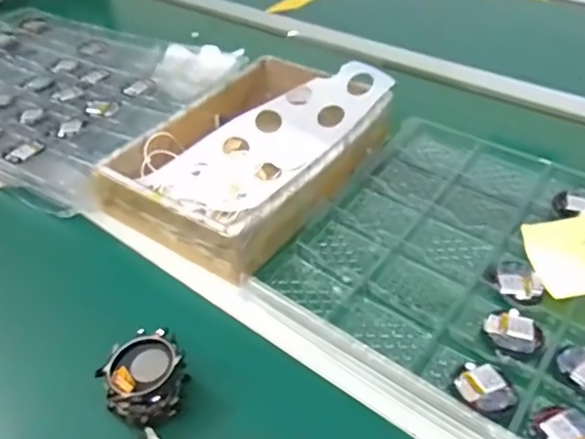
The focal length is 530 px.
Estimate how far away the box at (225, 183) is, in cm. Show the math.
Edges: (147, 236), (393, 78)
Physical size ≈ 30.1 cm
Size in the image = √((393 − 147)² + (236 − 78)²) = 292 px
Distance from the camera = focal length × physical size / size in the image = 530 × 30.1 / 292 = 54.6 cm
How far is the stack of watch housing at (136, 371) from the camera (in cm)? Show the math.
Edges: (141, 328), (141, 427)
Physical size ≈ 6.8 cm
Size in the image = 427 − 328 = 99 px
Distance from the camera = focal length × physical size / size in the image = 530 × 6.8 / 99 = 36.4 cm
